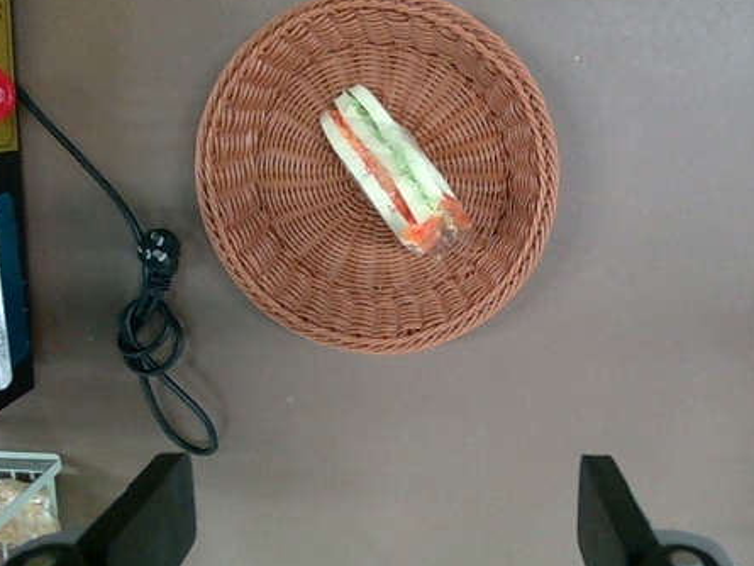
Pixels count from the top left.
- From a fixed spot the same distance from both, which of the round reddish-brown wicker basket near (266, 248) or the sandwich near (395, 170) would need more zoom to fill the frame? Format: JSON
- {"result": "the sandwich"}
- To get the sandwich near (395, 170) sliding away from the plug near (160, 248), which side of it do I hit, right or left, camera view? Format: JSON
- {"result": "left"}
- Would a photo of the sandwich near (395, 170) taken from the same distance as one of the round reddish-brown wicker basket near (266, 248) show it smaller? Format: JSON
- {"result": "yes"}
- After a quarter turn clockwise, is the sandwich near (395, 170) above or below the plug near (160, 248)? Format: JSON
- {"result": "below"}
